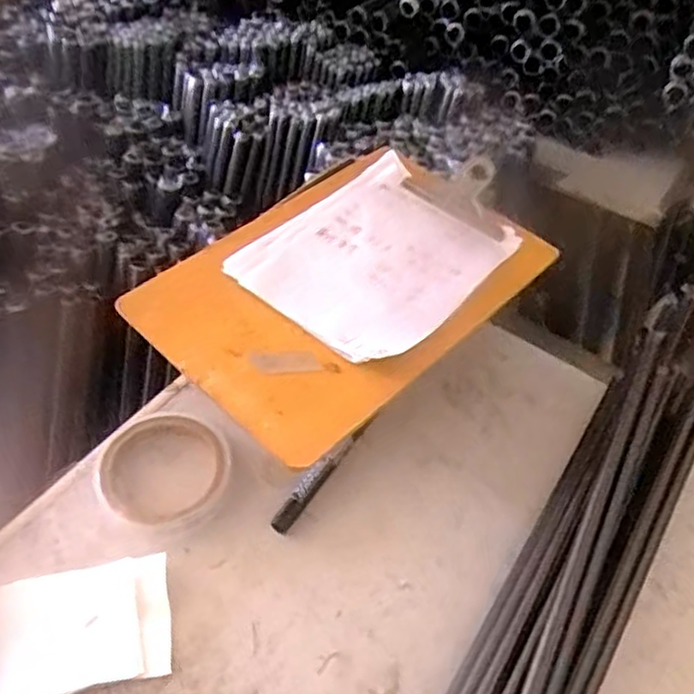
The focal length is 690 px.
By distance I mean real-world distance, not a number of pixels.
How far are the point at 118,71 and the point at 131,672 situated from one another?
30.29 inches

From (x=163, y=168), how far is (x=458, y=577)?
24.16 inches

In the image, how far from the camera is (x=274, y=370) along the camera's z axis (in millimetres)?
455

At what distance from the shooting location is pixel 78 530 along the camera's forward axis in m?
0.49

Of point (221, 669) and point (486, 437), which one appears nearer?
point (221, 669)

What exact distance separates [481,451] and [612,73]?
0.48 metres

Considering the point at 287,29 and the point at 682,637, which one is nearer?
the point at 682,637

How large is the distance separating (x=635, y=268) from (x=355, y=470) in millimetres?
652

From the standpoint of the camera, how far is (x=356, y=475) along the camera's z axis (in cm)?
53.2

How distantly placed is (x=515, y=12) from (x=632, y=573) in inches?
24.76

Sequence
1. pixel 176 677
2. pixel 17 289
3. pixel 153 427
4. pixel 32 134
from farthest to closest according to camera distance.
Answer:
pixel 32 134 > pixel 17 289 > pixel 153 427 > pixel 176 677

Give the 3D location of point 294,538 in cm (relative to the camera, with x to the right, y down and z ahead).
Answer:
(-3.8, 13.9, 49.7)

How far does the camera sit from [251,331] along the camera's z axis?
47.7 centimetres

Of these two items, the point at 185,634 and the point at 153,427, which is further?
the point at 153,427

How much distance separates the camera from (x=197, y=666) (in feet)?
1.44

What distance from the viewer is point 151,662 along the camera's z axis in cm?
43.8

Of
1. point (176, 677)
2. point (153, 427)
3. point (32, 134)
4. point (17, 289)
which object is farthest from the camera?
point (32, 134)

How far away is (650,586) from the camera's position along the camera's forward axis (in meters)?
0.49

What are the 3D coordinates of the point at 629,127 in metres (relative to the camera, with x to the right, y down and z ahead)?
(0.330, -0.257, 0.802)

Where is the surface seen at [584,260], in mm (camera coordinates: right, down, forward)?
(360, -130, 1037)

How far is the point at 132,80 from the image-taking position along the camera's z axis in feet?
3.03

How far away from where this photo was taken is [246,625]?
45.8 cm

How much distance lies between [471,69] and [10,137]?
58.0 cm
